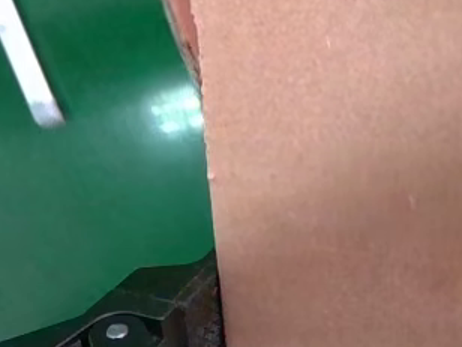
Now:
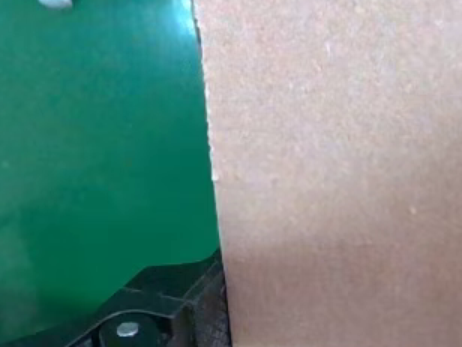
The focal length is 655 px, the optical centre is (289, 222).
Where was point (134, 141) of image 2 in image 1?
[137, 222]
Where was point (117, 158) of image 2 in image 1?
[126, 240]
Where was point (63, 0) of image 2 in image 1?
[57, 119]
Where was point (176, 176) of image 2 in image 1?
[178, 242]
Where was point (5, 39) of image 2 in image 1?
[13, 166]
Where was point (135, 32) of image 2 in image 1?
[119, 131]
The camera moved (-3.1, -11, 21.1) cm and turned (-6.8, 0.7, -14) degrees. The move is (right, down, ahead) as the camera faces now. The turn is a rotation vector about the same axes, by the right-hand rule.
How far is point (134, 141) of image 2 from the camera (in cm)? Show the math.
Same point in image 1: (137, 222)
Lens distortion: small
Without the rotation = (137, 222) rotated by (6.8, -0.7, 14) degrees = (141, 106)
Disparity in y = 106 - 141 = -35 px
Pixels from centre = 106 - 222 = -116 px
Depth = (focal length · move down - pixels from centre · move ahead) / disparity = (655 · (-11) - (-116) · 21.1) / (-35) = (-7205 - (-2447.6)) / (-35) = -4757.4 / (-35) = 135.9 cm
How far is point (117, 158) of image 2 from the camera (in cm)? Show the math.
Same point in image 1: (126, 240)
Lens distortion: small
Without the rotation = (126, 240) rotated by (6.8, -0.7, 14) degrees = (126, 121)
Disparity in y = 121 - 158 = -37 px
Pixels from centre = 121 - 222 = -101 px
Depth = (focal length · move down - pixels from centre · move ahead) / disparity = (655 · (-11) - (-101) · 21.1) / (-37) = (-7205 - (-2131.1)) / (-37) = -5073.9 / (-37) = 137.1 cm
